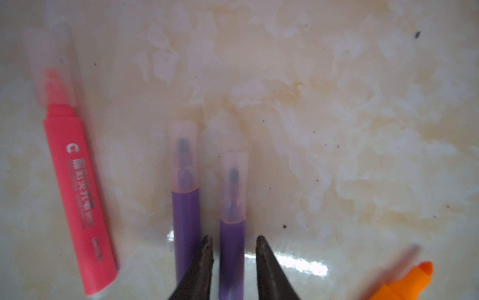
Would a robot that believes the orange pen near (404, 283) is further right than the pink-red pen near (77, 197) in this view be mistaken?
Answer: no
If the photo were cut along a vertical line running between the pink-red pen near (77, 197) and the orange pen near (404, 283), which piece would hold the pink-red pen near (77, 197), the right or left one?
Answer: left
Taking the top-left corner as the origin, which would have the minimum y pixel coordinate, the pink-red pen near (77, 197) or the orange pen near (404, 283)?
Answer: the pink-red pen
